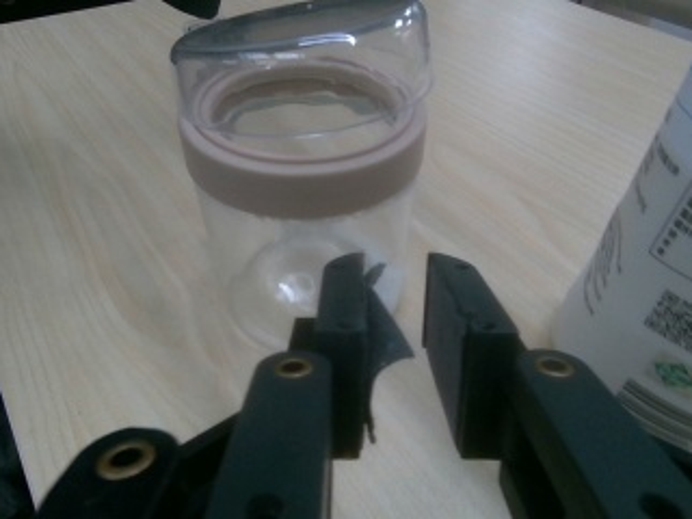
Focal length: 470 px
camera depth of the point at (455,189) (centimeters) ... 27.5
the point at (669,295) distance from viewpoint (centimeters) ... 11.5
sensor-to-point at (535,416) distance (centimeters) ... 6.0
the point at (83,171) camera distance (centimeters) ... 27.7
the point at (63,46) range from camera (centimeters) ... 39.5
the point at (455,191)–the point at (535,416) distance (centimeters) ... 22.6
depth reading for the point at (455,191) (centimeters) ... 27.4
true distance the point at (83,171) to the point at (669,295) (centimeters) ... 29.2
